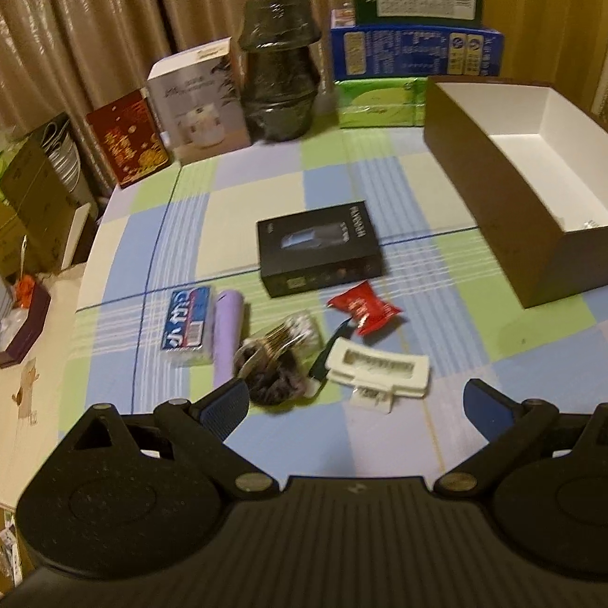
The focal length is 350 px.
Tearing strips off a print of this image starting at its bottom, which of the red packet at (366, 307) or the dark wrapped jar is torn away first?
The red packet
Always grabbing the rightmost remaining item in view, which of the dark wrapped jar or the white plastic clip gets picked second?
The dark wrapped jar
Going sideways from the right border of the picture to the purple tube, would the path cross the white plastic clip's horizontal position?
Yes
